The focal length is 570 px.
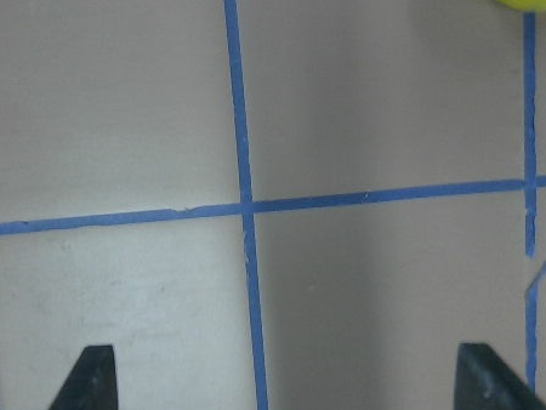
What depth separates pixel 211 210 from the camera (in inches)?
18.93

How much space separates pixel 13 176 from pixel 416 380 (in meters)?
0.392

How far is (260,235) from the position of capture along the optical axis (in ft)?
1.594

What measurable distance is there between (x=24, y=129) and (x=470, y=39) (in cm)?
37.4

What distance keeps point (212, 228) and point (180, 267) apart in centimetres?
4.4

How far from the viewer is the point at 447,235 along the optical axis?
0.494 m

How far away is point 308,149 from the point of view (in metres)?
0.479

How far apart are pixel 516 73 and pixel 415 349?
249 mm

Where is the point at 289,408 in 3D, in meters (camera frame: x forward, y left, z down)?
(0.506, -0.015, 0.182)

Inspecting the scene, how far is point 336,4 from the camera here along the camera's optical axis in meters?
0.465

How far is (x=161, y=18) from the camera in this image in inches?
18.10

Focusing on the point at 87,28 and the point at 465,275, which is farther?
the point at 465,275

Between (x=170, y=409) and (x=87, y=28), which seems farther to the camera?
(x=170, y=409)

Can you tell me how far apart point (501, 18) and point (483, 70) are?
4.3 cm

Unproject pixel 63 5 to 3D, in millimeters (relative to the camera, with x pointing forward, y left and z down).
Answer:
(455, 169, -161)

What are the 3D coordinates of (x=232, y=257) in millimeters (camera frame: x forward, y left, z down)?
(487, 35, 45)

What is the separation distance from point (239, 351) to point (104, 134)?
220mm

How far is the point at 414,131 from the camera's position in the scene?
0.481 metres

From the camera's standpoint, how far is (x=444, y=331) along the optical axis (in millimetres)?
504

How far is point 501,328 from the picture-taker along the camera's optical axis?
0.507 meters
